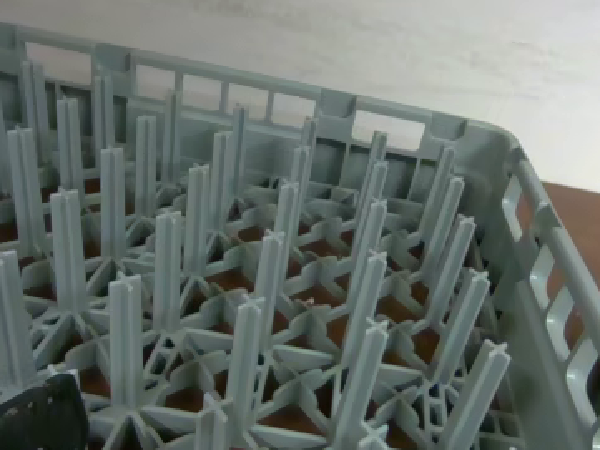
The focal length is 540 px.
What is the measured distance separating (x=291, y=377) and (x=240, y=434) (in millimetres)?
46

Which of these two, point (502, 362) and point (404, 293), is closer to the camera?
point (502, 362)

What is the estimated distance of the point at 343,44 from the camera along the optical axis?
1.871 ft

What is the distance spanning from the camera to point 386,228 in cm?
45.2

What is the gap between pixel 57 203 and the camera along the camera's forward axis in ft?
0.93

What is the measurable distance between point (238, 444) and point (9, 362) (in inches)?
4.51

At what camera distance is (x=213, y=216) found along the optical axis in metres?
0.40

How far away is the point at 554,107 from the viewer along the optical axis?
22.40 inches

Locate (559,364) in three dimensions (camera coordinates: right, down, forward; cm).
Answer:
(13.1, 7.1, 26.2)

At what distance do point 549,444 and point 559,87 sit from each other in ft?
1.41

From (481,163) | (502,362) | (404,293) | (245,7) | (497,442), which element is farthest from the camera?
(245,7)

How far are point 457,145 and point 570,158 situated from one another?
227mm

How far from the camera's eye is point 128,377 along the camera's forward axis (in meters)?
0.26

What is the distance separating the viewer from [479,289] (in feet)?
0.88

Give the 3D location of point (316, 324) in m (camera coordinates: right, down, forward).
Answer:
(0.011, 0.061, 0.335)

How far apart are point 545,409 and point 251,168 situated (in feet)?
1.05

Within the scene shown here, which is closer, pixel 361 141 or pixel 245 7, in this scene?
pixel 361 141

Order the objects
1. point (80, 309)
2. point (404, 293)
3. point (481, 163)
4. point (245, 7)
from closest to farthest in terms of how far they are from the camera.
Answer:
1. point (80, 309)
2. point (404, 293)
3. point (481, 163)
4. point (245, 7)

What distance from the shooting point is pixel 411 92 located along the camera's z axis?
0.59 meters

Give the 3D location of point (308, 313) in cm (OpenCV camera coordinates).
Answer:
(0.6, 5.4, 33.6)

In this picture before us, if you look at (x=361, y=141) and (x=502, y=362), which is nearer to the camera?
(x=502, y=362)

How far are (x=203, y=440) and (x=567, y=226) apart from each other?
0.45 m

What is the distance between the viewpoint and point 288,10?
22.07 inches
